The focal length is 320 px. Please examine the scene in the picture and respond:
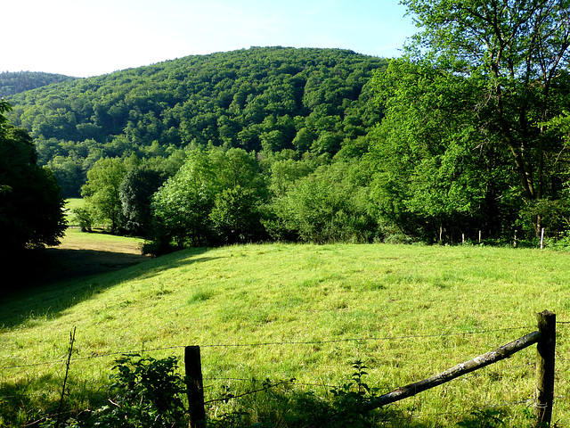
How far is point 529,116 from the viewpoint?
20.8m

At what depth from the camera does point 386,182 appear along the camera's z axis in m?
27.2

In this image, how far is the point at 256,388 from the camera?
5.18 m

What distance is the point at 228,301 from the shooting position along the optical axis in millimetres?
10336

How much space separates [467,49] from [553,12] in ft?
14.7

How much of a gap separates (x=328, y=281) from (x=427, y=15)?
19.2 metres

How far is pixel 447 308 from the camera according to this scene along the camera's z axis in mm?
8320

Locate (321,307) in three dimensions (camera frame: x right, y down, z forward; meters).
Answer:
(1.03, 2.65, 9.13)

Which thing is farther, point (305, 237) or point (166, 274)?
point (305, 237)

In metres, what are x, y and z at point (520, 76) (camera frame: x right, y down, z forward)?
(15.00, -8.76, 20.41)

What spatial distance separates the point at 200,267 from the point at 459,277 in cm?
1246

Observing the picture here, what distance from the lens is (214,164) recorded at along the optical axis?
52062 mm

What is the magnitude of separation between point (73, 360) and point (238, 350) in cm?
355

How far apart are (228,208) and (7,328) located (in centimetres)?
2186

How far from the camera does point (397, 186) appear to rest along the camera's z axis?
27.0m

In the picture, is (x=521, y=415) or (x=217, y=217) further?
(x=217, y=217)

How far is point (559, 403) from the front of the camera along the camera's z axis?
4516 mm

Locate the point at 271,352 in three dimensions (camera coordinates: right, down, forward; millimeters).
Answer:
(-282, 2828, 6543)

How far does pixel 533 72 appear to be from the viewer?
66.1 feet

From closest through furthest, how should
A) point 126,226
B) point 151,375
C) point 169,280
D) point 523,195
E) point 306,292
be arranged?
point 151,375
point 306,292
point 169,280
point 523,195
point 126,226

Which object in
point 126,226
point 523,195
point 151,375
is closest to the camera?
point 151,375

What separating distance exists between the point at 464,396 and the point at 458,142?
21314mm
